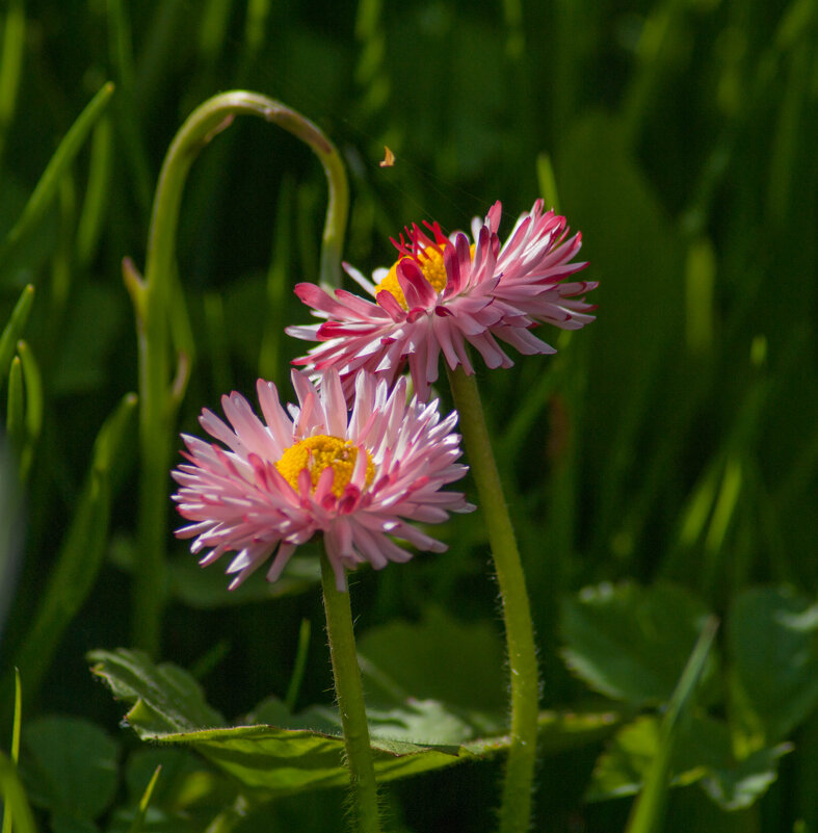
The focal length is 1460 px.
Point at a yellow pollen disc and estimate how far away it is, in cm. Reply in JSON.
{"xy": [320, 461], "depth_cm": 13.8}
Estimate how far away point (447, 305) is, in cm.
14.5
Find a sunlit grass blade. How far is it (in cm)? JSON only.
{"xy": [77, 551], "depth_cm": 18.5}
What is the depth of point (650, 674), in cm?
19.9
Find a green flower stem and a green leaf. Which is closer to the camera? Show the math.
Green flower stem: pixel (160, 315), depth ~ 18.8 cm
Green leaf: pixel (306, 749), depth ~ 15.0 cm
Comparison: 15.0 < 18.8
Closer: green leaf
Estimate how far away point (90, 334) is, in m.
0.245
